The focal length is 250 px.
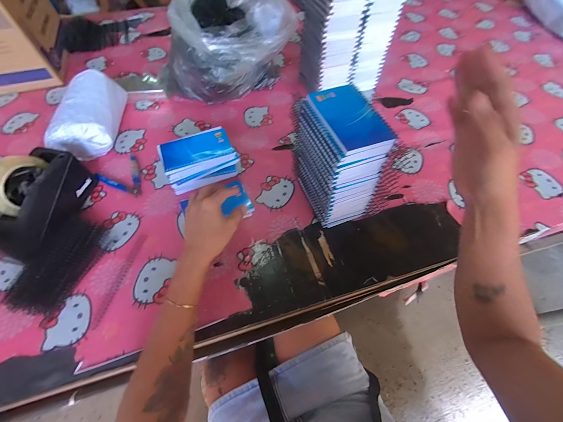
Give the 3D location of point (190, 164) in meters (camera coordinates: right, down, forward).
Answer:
(-0.171, -0.088, 0.479)

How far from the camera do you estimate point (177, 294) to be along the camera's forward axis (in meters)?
0.332

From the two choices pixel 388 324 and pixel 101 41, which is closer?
pixel 101 41

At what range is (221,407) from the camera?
487 millimetres

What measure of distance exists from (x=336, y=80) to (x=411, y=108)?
0.231 meters

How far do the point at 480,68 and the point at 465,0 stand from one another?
1214mm

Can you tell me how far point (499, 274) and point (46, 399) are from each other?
65.7 cm

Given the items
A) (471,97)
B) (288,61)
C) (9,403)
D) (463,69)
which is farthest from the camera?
(288,61)

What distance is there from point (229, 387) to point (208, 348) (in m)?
0.182

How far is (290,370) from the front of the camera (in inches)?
19.36

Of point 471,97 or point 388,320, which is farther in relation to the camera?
point 388,320

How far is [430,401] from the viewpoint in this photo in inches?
43.42

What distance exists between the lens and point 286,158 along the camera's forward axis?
1.939ft

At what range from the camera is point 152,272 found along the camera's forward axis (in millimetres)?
450

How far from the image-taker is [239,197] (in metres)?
0.527

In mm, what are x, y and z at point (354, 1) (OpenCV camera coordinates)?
(147, -421, 509)

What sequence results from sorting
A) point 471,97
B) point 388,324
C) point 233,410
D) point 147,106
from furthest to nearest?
1. point 388,324
2. point 147,106
3. point 233,410
4. point 471,97

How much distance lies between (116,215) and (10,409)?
316 millimetres

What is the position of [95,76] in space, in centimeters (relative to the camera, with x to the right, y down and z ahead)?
(-43.0, -31.1, 58.5)

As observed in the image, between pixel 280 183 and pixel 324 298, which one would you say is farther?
pixel 280 183

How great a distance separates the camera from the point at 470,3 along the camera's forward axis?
3.385ft

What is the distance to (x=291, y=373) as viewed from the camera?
1.600 feet

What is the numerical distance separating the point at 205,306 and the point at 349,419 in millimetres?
304
